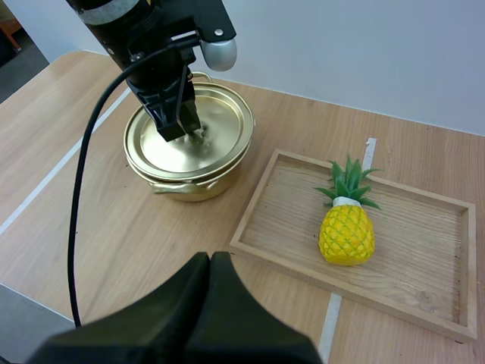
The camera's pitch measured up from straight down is 34°.
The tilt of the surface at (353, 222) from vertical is 83°.
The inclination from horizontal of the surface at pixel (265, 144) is 0°.
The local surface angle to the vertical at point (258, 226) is 89°.
